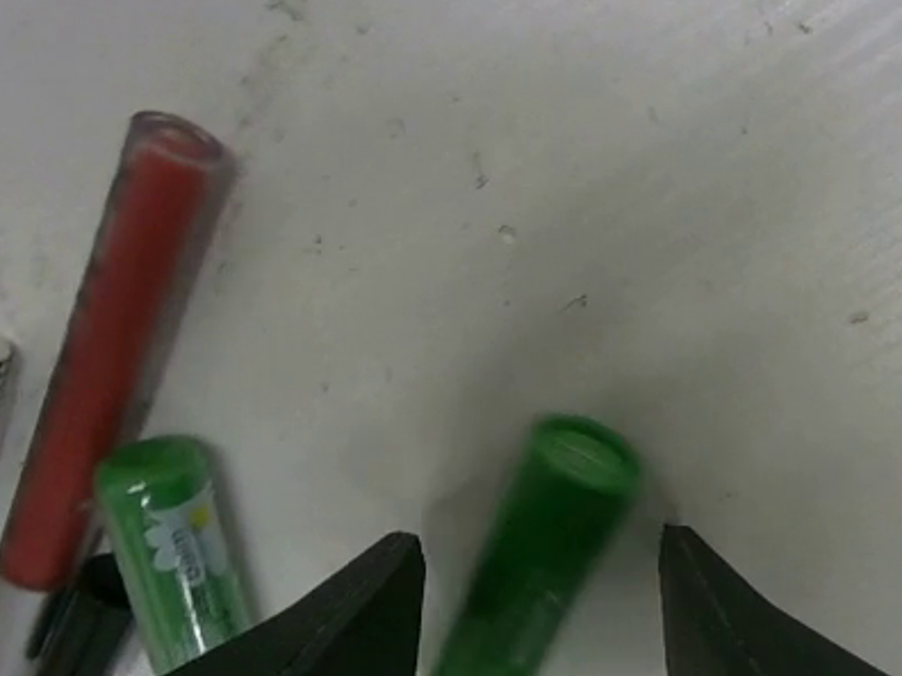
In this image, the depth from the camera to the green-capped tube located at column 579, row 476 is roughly 13.5 cm.
